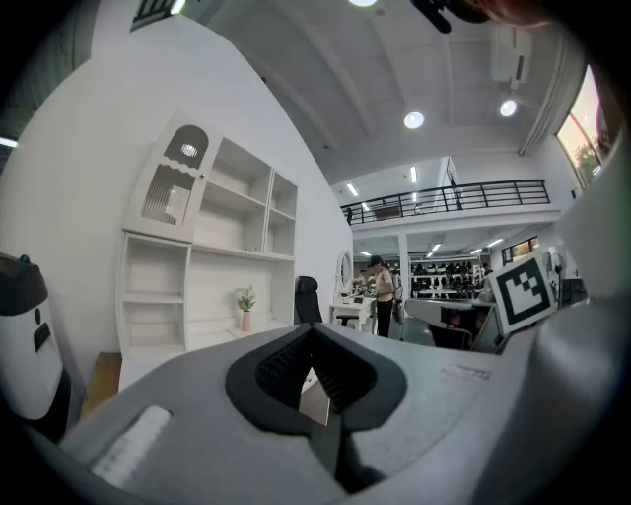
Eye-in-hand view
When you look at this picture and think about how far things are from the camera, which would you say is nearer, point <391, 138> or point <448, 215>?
Point <448, 215>, by the look of it.
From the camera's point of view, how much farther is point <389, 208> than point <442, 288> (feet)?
3.5 ft more distance.
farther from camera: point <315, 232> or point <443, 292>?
I think point <443, 292>.
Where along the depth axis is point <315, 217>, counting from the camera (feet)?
That's 6.2 ft.
